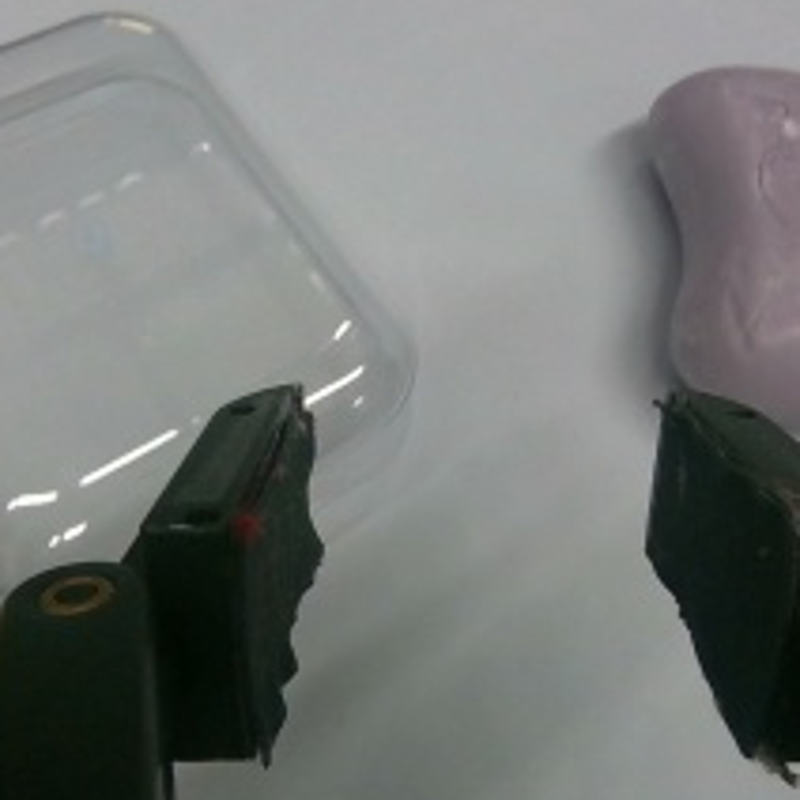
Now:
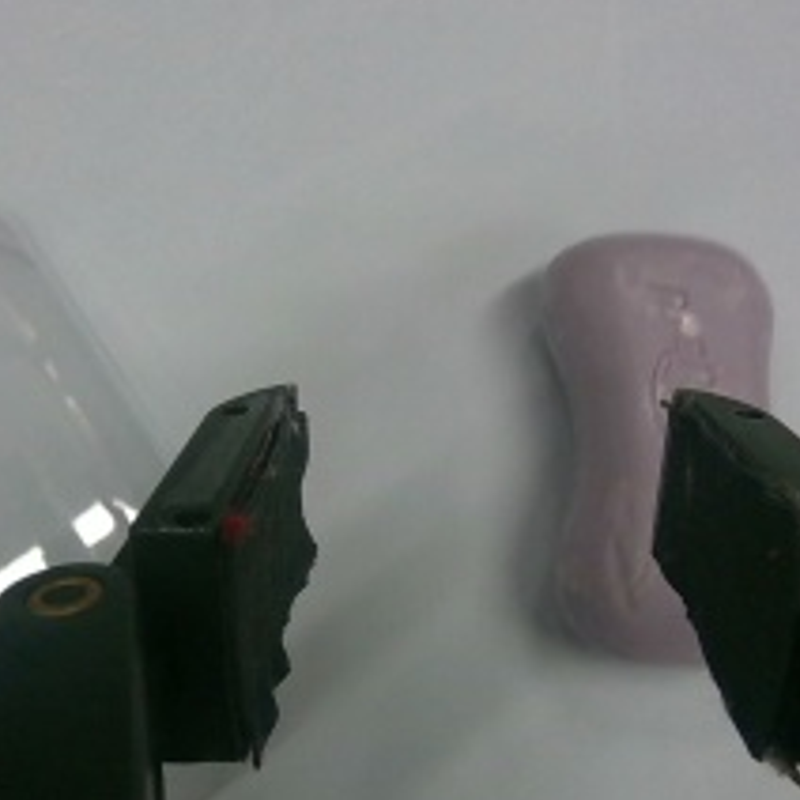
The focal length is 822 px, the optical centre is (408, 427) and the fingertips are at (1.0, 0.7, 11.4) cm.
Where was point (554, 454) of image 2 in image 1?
[664, 253]
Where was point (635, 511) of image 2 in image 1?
[749, 269]
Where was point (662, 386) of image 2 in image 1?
[768, 173]
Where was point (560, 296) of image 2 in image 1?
[669, 118]
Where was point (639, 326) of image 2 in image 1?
[744, 129]
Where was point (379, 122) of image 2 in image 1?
out of view
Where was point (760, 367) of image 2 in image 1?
out of view
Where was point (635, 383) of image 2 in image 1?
[744, 169]
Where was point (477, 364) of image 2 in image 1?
[590, 191]
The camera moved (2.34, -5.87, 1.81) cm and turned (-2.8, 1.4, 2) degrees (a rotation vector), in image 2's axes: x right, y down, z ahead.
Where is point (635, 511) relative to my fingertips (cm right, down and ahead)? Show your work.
In image 1: (749, 269)
Lens distortion: small
Without the rotation = (749, 269) rotated by (2.8, -1.4, -2) degrees = (723, 217)
Parallax in y = 217 - 511 = -294 px
Pixels from centre = 217 - 427 = -210 px
Depth = (focal length × move down - pixels from centre × move ahead) / parallax = (822 × (-5.87) - (-210) × 1.81) / (-294) = (-4825.14 - (-380.1)) / (-294) = -4445.04 / (-294) = 15.1 cm
Right of the camera = (x - centre x) × depth / focal length = (635 - 408) × 15.1 / 822 = 4.2 cm
Down from the camera = (y - centre y) × depth / focal length = (511 - 427) × 15.1 / 822 = 1.5 cm
From the fingertips = (right, down, depth) - fingertips = (4.2, 1.5, 15.1) - (1.0, 0.7, 11.4) = (3.2, 0.8, 3.7) cm
Between the fingers? no
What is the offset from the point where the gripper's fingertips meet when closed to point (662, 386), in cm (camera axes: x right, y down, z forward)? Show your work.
In image 1: (768, 173)
Lens distortion: small
Without the rotation = (768, 173) rotated by (2.8, -1.4, -2) degrees = (740, 119)
Parallax in y = 119 - 386 = -267 px
Pixels from centre = 119 - 427 = -308 px
Depth = (focal length × move down - pixels from centre × move ahead) / parallax = (822 × (-5.87) - (-308) × 1.81) / (-267) = (-4825.14 - (-557.48)) / (-267) = -4267.66 / (-267) = 16.0 cm
Right of the camera = (x - centre x) × depth / focal length = (662 - 408) × 16.0 / 822 = 4.9 cm
Down from the camera = (y - centre y) × depth / focal length = (386 - 427) × 16.0 / 822 = -0.8 cm
From the fingertips = (right, down, depth) - fingertips = (4.9, -0.8, 16.0) - (1.0, 0.7, 11.4) = (3.9, -1.5, 4.6) cm
Between the fingers? no
